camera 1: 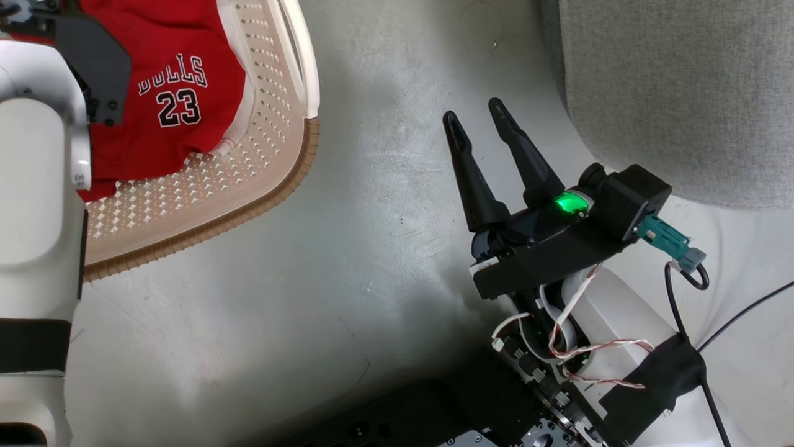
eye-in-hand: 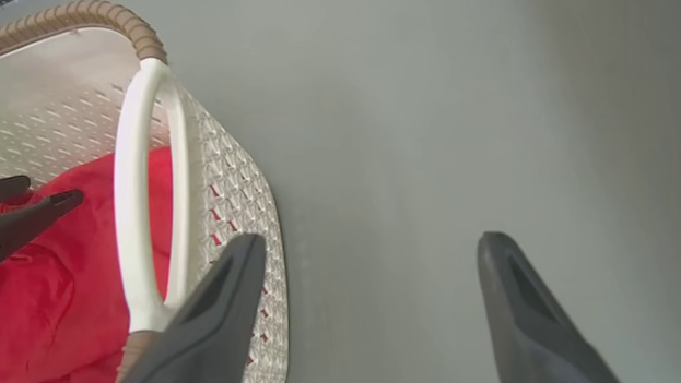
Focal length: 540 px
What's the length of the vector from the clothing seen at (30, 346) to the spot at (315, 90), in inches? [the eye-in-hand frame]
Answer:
Roughly 10.3 inches.
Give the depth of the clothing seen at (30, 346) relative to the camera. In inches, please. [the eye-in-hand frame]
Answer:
Around 14.7 inches.
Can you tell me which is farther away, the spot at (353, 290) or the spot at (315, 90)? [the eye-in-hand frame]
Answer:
The spot at (315, 90), I'd say.
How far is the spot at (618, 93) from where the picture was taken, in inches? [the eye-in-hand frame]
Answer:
Depth: 12.0 inches.
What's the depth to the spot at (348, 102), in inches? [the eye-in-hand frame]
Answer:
Close to 15.1 inches.
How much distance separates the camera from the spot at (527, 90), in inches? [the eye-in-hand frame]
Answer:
Roughly 12.9 inches from the viewpoint.
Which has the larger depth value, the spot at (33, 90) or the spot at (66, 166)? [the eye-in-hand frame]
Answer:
That would be the spot at (66, 166).
